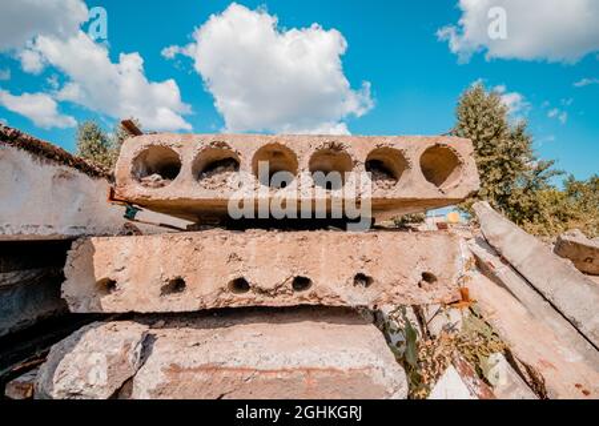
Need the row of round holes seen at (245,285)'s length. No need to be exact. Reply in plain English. It's about 101 cm long.
